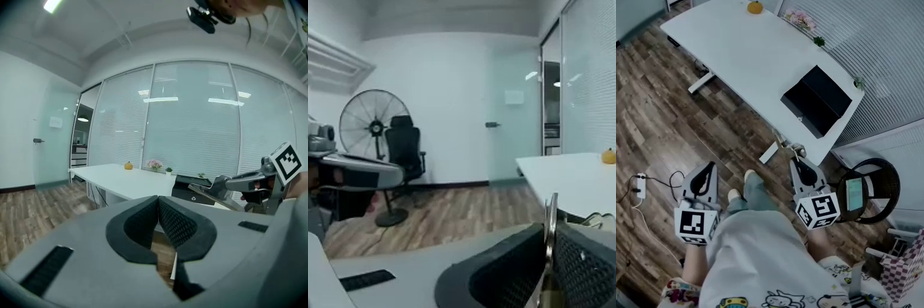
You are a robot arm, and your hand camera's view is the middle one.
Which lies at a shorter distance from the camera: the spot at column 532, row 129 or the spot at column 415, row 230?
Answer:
The spot at column 415, row 230
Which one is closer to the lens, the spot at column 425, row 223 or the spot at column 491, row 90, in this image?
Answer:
The spot at column 425, row 223
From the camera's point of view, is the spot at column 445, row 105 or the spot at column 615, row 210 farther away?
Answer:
The spot at column 445, row 105
